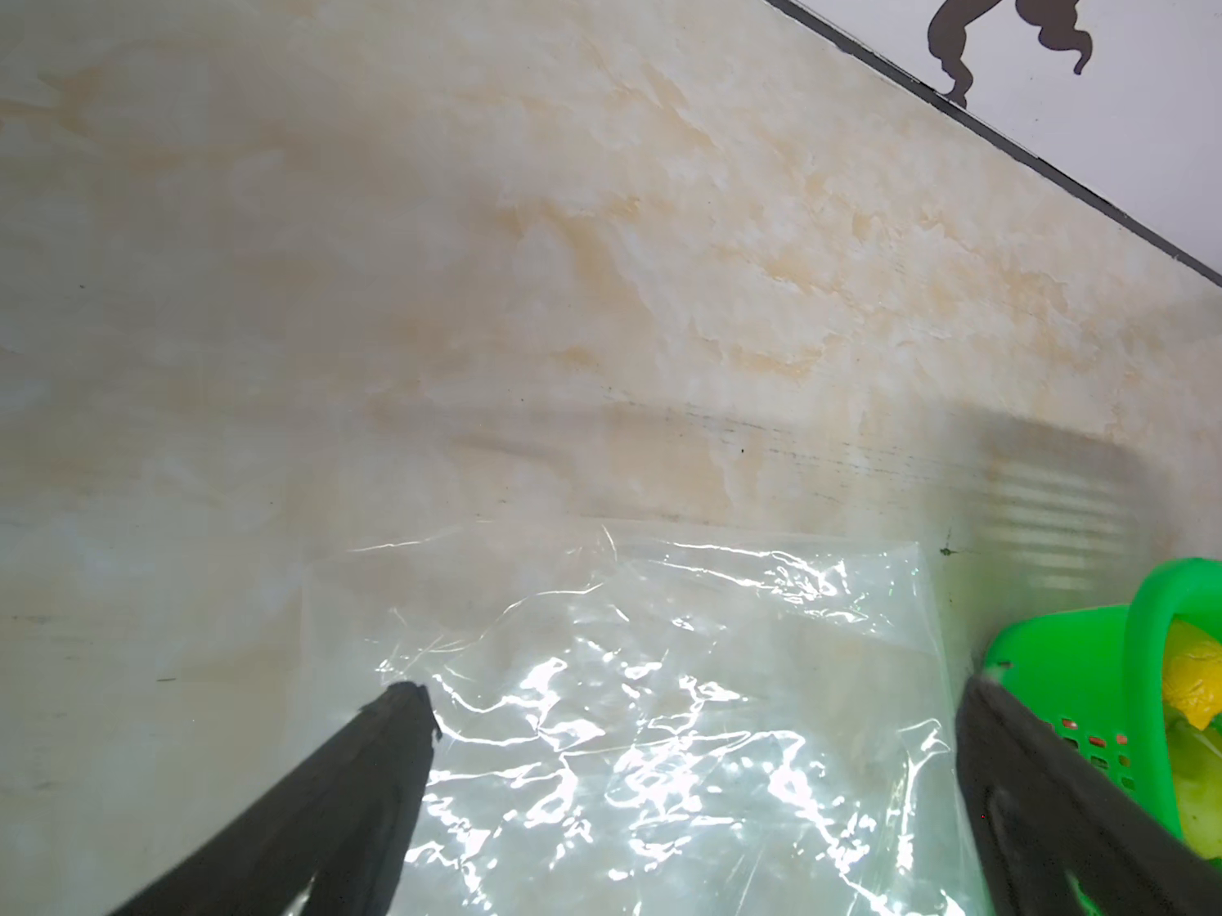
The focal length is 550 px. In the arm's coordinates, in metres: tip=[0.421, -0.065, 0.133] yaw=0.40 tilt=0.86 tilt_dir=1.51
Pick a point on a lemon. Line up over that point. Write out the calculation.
Lemon: at (1199, 682)
Going straight down, the gripper lands at: (526, 643)
Error right in the image ≈ 0.322 m
Error up in the image ≈ -0.029 m
Image right, in the arm's axes = (cos(yaw), sin(yaw)) = (cos(0.40), sin(0.40)) = (0.921, 0.389)
Image up, in the arm's axes = (-sin(yaw), cos(yaw)) = (-0.389, 0.921)
Move = error right × image right + error up × image up = 0.322 × (0.921, 0.389) + (-0.029) × (-0.389, 0.921) = (0.308, 0.099) m
New position = tip + move = (0.421, -0.065) + (0.308, 0.099) = (0.729, 0.034) m
Length of the move = √(0.308² + 0.099²) = 0.324 m
Lined up before the move (within 0.02 m)? 0.324 ≥ 0.02, so no
